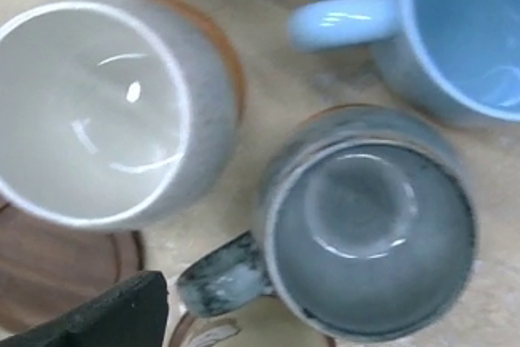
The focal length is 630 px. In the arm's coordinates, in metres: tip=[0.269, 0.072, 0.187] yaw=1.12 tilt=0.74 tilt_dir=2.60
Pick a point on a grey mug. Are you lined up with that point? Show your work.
Grey mug: at (369, 223)
Spot straight below the gripper: (330, 194)
Gap right in the image: about 0.020 m
Gap up in the image: about -0.015 m
Image right, in the arm's axes = (cos(yaw), sin(yaw)) = (cos(1.12), sin(1.12)) = (0.436, 0.900)
Image up, in the arm's axes = (-sin(yaw), cos(yaw)) = (-0.900, 0.436)
Move = gap right * image right + gap up * image up = 0.020 * (0.436, 0.900) + (-0.015) * (-0.900, 0.436) = (0.022, 0.011) m
New position = tip + move = (0.269, 0.072) + (0.022, 0.011) = (0.291, 0.083) m
Distance to move = sqrt(0.022^2 + 0.011^2) = 0.025 m
Lined up (within 0.02 m)? 0.025 >= 0.02, so no
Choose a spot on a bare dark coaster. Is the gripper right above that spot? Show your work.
Bare dark coaster: at (35, 263)
Spot straight below the gripper: (330, 194)
Gap right in the image: about -0.148 m
Gap up in the image: about -0.032 m
Image right, in the arm's axes = (cos(yaw), sin(yaw)) = (cos(1.12), sin(1.12)) = (0.436, 0.900)
Image up, in the arm's axes = (-sin(yaw), cos(yaw)) = (-0.900, 0.436)
Move = gap right * image right + gap up * image up = -0.148 * (0.436, 0.900) + (-0.032) * (-0.900, 0.436) = (-0.036, -0.147) m
New position = tip + move = (0.269, 0.072) + (-0.036, -0.147) = (0.233, -0.075) m
Distance to move = sqrt((-0.036)^2 + (-0.147)^2) = 0.151 m
Lined up (within 0.02 m)? 0.151 >= 0.02, so no
